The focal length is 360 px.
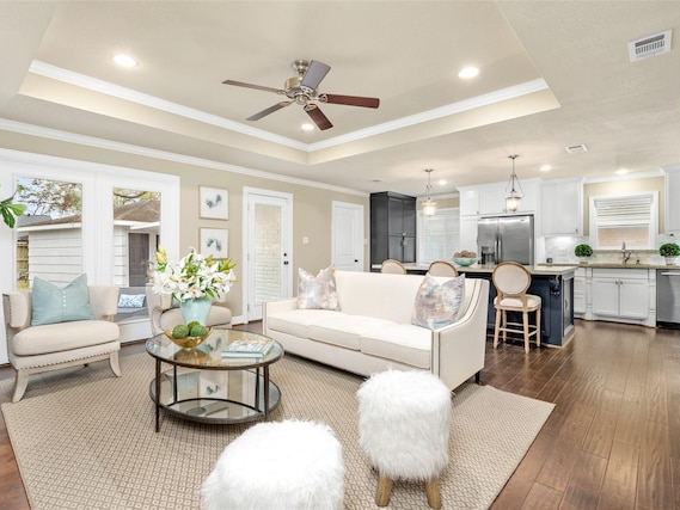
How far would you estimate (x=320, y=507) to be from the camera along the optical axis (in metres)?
1.10

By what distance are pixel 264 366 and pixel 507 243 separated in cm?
567

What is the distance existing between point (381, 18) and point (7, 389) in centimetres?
404

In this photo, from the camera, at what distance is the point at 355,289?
12.8 feet

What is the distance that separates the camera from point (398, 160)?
509 centimetres

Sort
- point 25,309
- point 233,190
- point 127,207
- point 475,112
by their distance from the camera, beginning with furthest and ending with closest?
1. point 233,190
2. point 127,207
3. point 475,112
4. point 25,309

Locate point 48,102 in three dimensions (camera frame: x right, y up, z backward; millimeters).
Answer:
(-2493, 1310, -3124)

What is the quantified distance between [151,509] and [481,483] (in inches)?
60.8

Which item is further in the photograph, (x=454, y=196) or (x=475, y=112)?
(x=454, y=196)

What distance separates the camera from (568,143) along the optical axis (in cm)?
422

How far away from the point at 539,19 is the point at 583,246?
5.39 metres

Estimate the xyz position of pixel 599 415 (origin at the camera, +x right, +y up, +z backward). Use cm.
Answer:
(182, -112, -250)

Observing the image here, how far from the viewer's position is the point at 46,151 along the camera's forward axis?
3827 millimetres

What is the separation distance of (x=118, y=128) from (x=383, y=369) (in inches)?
140

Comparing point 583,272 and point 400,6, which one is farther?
point 583,272

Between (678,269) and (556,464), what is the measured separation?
195 inches

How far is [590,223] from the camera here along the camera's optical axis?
6323mm

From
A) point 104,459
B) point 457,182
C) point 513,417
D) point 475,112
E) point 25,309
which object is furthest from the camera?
point 457,182

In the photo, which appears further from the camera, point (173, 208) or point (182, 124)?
point (173, 208)

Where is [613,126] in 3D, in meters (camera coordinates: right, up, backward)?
(2.77, 1.31, -3.62)

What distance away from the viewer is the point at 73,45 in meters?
2.77

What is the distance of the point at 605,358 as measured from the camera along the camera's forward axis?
3775mm

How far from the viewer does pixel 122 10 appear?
235cm
